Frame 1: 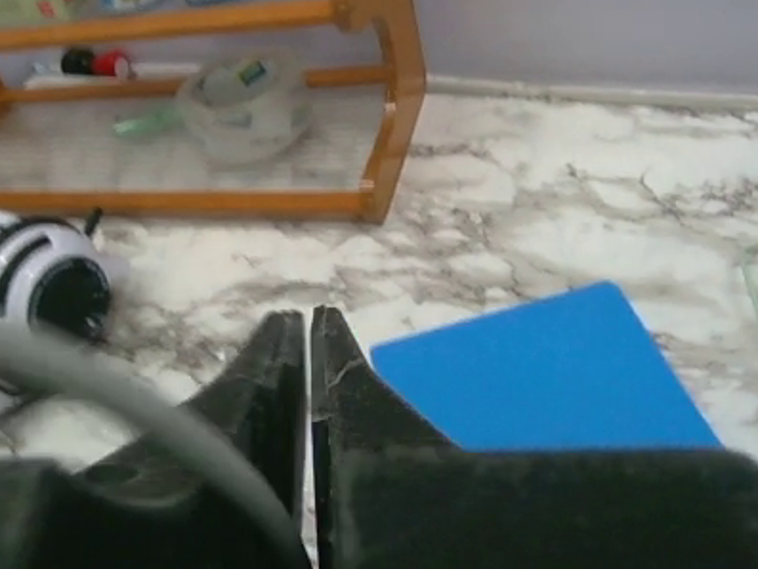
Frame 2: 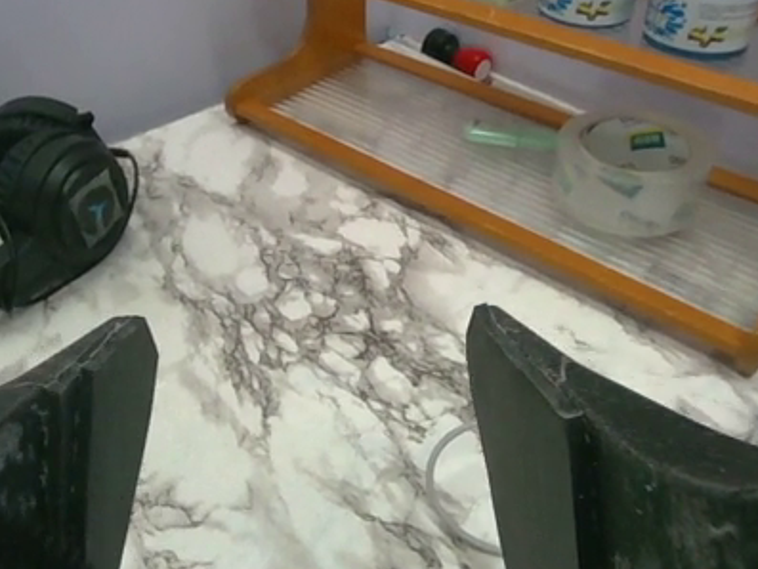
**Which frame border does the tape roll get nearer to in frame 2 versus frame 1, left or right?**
right

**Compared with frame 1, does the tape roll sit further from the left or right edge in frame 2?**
left

